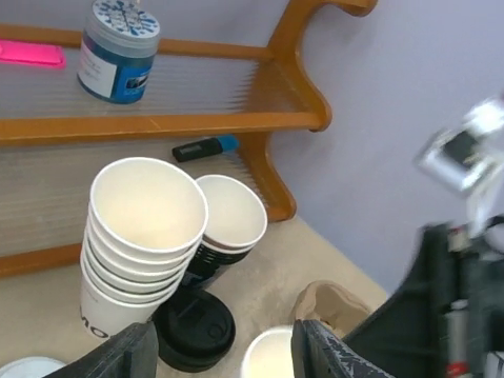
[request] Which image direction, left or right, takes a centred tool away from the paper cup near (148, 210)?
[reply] right
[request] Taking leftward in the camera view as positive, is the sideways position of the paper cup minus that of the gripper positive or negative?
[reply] positive
